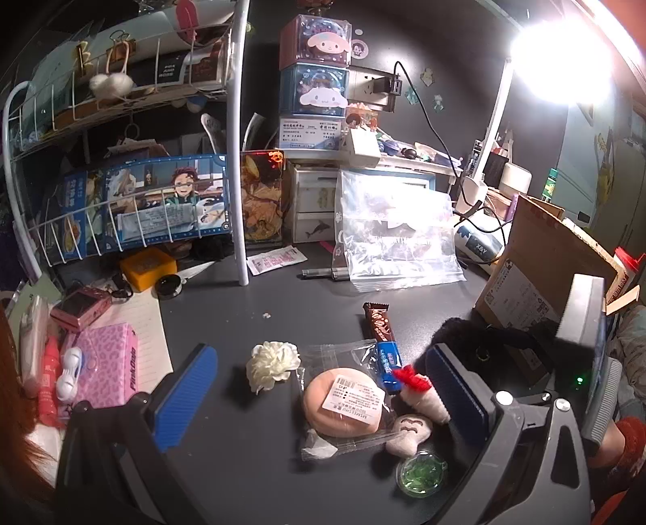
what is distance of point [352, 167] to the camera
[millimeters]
Estimated at 335 mm.
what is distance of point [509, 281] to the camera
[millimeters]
Estimated at 247 mm.
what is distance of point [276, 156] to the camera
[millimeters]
Estimated at 319 mm.
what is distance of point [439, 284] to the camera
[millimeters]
Estimated at 356 mm.
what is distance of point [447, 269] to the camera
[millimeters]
Estimated at 375 mm.
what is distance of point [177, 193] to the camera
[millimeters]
Estimated at 257 mm.
